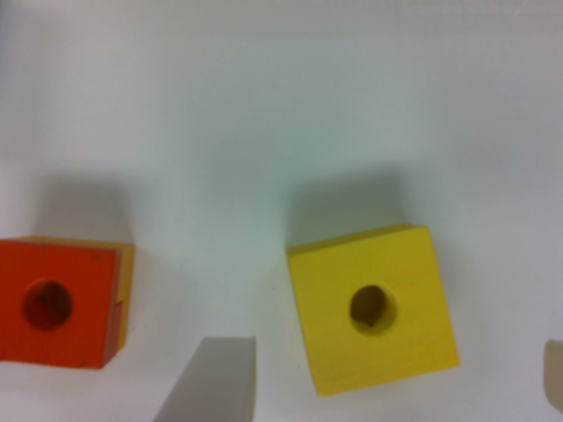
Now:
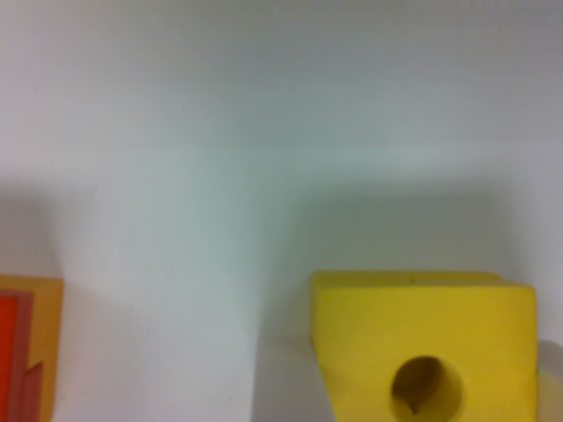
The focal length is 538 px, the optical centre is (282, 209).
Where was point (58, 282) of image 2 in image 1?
[131, 246]
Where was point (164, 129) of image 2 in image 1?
[206, 138]
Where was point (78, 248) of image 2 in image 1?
[145, 223]
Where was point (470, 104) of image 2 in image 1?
[426, 123]
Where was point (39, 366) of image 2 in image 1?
[121, 303]
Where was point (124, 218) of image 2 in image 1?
[177, 202]
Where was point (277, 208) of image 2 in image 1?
[286, 196]
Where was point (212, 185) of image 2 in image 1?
[240, 179]
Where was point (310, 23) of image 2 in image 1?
[312, 63]
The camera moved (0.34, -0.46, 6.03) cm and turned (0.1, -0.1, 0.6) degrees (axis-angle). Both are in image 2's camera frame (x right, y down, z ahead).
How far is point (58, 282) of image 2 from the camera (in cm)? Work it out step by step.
Match in image 1: (131, 246)
Lens distortion: small
Corrected for the turn = (131, 246) rotated by (-0.1, 0.1, -0.6) degrees = (132, 248)
Disparity in x = 132 - 58 = 74 px
Pixels from centre = 132 - 282 = -150 px
Depth = (focal length * move right - pixels from centre * move ahead) / disparity = (538 * 0.34 - (-150) * 6.03) / 74 = (182.92 - (-904.5)) / 74 = 1087.42 / 74 = 14.7 cm
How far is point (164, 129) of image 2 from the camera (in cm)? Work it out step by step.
Match in image 1: (206, 138)
Lens distortion: small
Corrected for the turn = (206, 138) rotated by (-0.1, 0.1, -0.6) degrees = (206, 140)
Disparity in x = 206 - 164 = 42 px
Pixels from centre = 206 - 282 = -76 px
Depth = (focal length * move right - pixels from centre * move ahead) / disparity = (538 * 0.34 - (-76) * 6.03) / 42 = (182.92 - (-458.28)) / 42 = 641.2 / 42 = 15.3 cm
